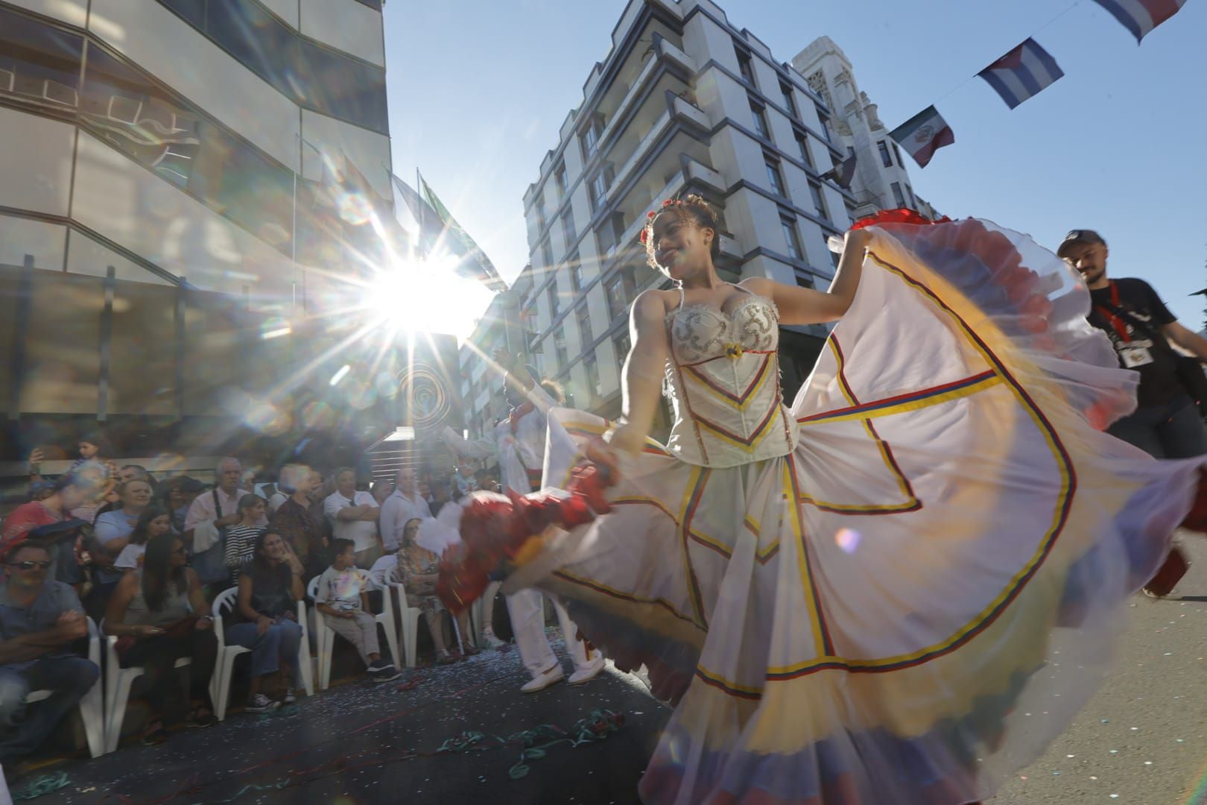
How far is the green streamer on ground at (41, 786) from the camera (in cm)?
334.2
